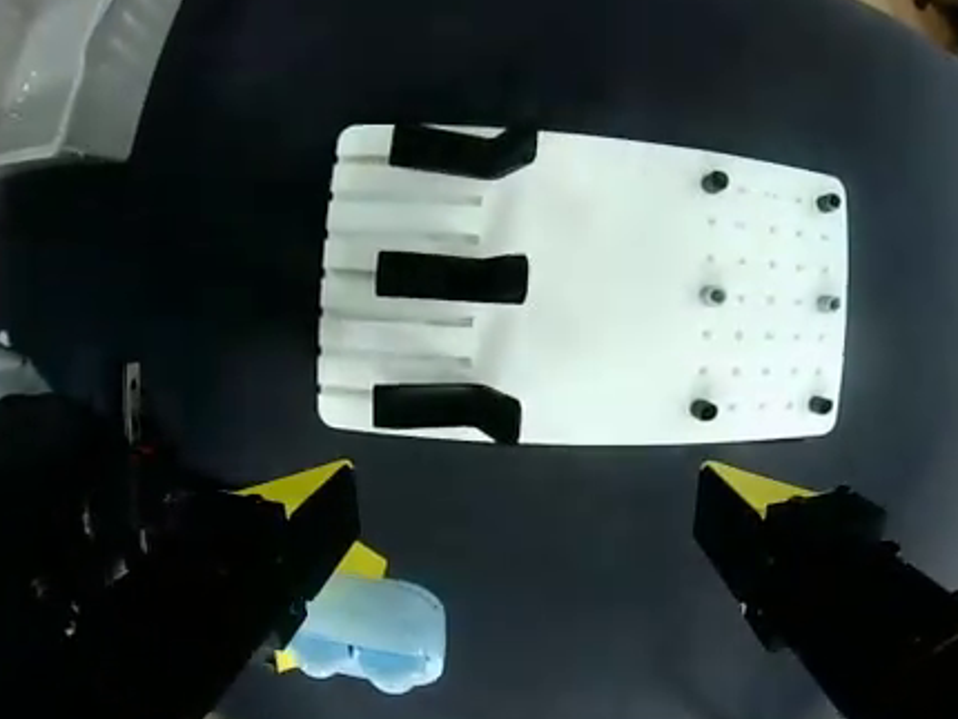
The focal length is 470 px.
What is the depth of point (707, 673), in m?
0.247
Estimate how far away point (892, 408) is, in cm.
25.7
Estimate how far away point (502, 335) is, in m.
0.227
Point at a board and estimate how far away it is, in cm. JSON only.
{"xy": [600, 323], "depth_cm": 23.2}
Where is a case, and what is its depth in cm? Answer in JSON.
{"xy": [373, 633], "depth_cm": 8.9}
